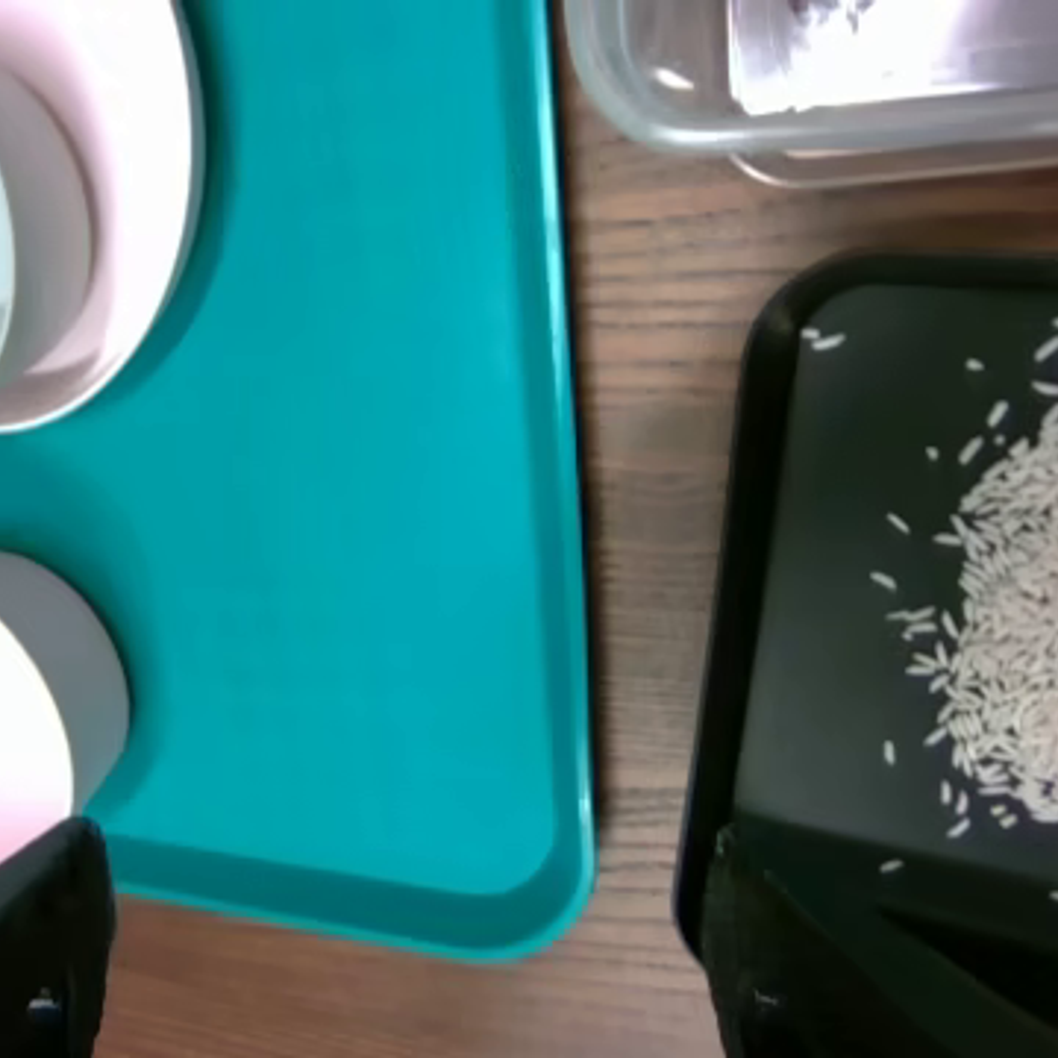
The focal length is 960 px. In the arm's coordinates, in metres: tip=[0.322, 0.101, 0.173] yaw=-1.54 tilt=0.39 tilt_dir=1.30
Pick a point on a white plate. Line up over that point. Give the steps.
White plate: pixel (95, 54)
Spot straight below the gripper: (656, 461)
Offset right in the picture ≈ -0.164 m
Offset up in the picture ≈ 0.107 m
Picture right, in the arm's axes = (cos(yaw), sin(yaw)) = (cos(-1.54), sin(-1.54)) = (0.031, -1.000)
Picture up, in the arm's axes = (-sin(yaw), cos(yaw)) = (1.000, 0.031)
Move = offset right × picture right + offset up × picture up = -0.164 × (0.031, -1.000) + 0.107 × (1.000, 0.031) = (0.102, 0.167) m
New position = tip + move = (0.322, 0.101) + (0.102, 0.167) = (0.424, 0.268) m
Length of the move = √(0.102² + 0.167²) = 0.196 m
Lined up before the move (within 0.02 m)? 0.196 ≥ 0.02, so no
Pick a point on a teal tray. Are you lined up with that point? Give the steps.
Teal tray: pixel (298, 501)
Spot straight below the gripper: (656, 461)
Offset right in the picture ≈ -0.108 m
Offset up in the picture ≈ -0.024 m
Picture right, in the arm's axes = (cos(yaw), sin(yaw)) = (cos(-1.54), sin(-1.54)) = (0.031, -1.000)
Picture up, in the arm's axes = (-sin(yaw), cos(yaw)) = (1.000, 0.031)
Move = offset right × picture right + offset up × picture up = -0.108 × (0.031, -1.000) + (-0.024) × (1.000, 0.031) = (-0.027, 0.107) m
New position = tip + move = (0.322, 0.101) + (-0.027, 0.107) = (0.295, 0.208) m
Length of the move = √((-0.027)² + 0.107²) = 0.110 m
Lined up (within 0.02 m)? 0.110 ≥ 0.02, so no
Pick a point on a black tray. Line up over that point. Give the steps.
Black tray: pixel (844, 409)
Spot straight below the gripper: (656, 461)
Offset right in the picture ≈ 0.045 m
Offset up in the picture ≈ 0.018 m
Picture right, in the arm's axes = (cos(yaw), sin(yaw)) = (cos(-1.54), sin(-1.54)) = (0.031, -1.000)
Picture up, in the arm's axes = (-sin(yaw), cos(yaw)) = (1.000, 0.031)
Move = offset right × picture right + offset up × picture up = 0.045 × (0.031, -1.000) + 0.018 × (1.000, 0.031) = (0.019, -0.044) m
New position = tip + move = (0.322, 0.101) + (0.019, -0.044) = (0.341, 0.057) m
Length of the move = √(0.019² + (-0.044)²) = 0.048 m
Lined up before the move (within 0.02 m)? 0.048 ≥ 0.02, so no
